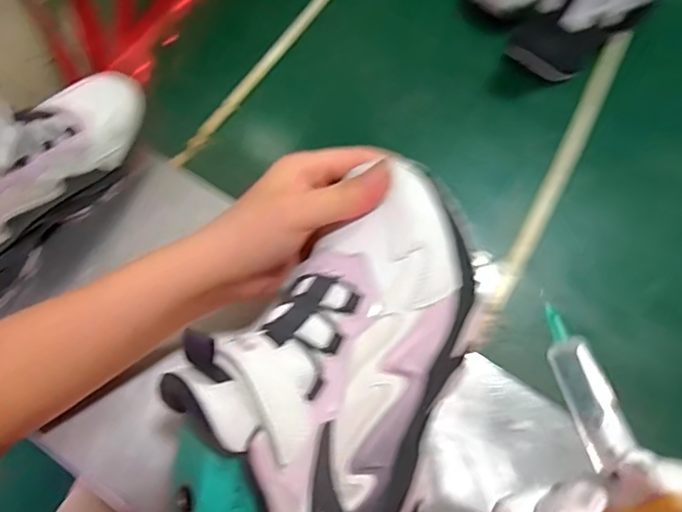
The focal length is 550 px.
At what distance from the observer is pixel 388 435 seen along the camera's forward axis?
29.3 centimetres

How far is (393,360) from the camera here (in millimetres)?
292

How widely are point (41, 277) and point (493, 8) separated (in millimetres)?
548

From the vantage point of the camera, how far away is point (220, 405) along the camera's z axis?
24.6 cm

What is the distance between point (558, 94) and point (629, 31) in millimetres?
127

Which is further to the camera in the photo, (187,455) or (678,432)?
(678,432)

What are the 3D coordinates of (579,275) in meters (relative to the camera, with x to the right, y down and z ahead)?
(0.214, 0.019, 0.525)

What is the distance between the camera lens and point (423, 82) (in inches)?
23.90

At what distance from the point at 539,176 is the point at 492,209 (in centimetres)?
6.6

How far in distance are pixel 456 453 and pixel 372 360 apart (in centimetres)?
15.6

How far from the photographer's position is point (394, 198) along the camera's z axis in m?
0.31

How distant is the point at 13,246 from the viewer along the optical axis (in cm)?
38.8

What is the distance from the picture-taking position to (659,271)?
1.761 ft

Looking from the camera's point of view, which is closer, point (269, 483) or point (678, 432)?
point (269, 483)

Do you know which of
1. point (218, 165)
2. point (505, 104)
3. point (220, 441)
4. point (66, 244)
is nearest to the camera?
point (220, 441)

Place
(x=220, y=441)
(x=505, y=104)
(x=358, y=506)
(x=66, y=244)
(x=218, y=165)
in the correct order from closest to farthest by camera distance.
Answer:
1. (x=220, y=441)
2. (x=358, y=506)
3. (x=66, y=244)
4. (x=218, y=165)
5. (x=505, y=104)

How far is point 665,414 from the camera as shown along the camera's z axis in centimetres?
45.3

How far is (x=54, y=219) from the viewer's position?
41.7 centimetres

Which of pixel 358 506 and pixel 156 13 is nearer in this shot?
pixel 358 506

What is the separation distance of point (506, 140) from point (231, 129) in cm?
28.1

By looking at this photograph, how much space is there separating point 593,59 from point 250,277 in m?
0.53

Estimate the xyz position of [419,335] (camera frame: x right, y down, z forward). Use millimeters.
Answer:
(41, 42, 297)

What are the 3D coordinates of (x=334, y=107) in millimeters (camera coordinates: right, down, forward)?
(-8, -150, 567)
